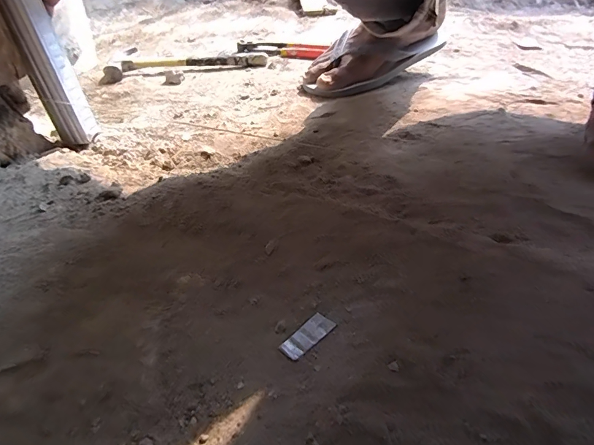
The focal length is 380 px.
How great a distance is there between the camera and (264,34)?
88.6cm

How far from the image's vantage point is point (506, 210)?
0.991 feet

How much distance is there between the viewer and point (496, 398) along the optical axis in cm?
15.4

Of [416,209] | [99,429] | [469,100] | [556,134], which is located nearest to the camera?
[99,429]

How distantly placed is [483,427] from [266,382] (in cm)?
8.8

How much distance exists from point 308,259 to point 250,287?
0.126 feet

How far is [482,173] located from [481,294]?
0.627 ft

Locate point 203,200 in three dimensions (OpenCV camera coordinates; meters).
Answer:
(-0.068, -0.016, 0.274)

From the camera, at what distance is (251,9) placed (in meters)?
1.098

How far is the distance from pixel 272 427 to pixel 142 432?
5.1 cm

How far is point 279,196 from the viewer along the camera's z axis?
0.279 meters

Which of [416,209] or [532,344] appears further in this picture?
[416,209]

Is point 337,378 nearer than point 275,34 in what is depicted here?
Yes

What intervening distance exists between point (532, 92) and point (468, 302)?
1.531ft

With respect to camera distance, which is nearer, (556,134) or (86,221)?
(86,221)

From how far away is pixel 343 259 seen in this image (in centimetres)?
22.1

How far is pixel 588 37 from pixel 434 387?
0.840 metres

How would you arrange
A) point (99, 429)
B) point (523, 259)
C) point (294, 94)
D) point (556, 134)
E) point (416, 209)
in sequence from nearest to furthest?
point (99, 429)
point (523, 259)
point (416, 209)
point (556, 134)
point (294, 94)

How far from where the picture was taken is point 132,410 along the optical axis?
0.154 m

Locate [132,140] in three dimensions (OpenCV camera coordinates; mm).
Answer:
(-175, -88, 403)

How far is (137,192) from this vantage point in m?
0.288

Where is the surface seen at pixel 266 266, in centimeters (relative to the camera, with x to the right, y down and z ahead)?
(-1.7, 2.6, 21.8)

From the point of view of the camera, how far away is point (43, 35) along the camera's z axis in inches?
13.35
